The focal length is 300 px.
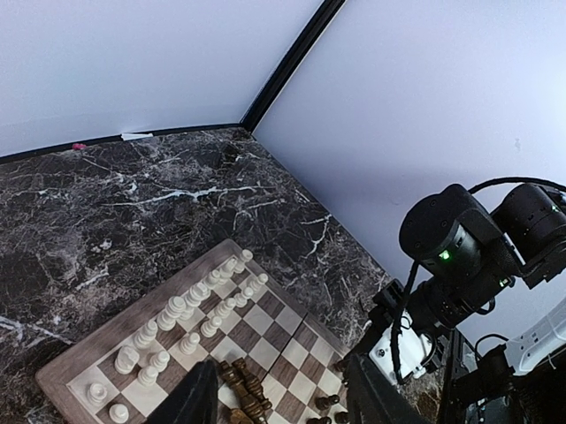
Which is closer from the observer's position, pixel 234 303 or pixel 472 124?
pixel 234 303

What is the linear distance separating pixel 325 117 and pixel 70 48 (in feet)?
1.79

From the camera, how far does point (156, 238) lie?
14.16 inches

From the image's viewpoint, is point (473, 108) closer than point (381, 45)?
Yes

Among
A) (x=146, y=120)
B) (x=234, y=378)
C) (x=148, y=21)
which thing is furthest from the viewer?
(x=146, y=120)

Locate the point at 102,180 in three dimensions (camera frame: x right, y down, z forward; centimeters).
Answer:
(-23.4, -4.5, 36.4)

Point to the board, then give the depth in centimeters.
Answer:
[65, 366], 18.4 centimeters

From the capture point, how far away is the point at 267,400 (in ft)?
0.82

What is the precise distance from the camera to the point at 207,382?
0.267 feet

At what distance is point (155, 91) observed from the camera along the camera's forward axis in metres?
0.46

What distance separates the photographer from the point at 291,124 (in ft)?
2.38

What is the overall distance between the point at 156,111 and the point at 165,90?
0.05 meters

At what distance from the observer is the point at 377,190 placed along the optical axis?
662 mm

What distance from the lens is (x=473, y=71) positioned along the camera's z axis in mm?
480

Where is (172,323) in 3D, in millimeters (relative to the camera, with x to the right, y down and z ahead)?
(-95, 102, 257)

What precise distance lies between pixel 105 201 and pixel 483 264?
0.42m

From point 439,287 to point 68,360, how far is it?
1.097ft

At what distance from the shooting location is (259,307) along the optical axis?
344 mm
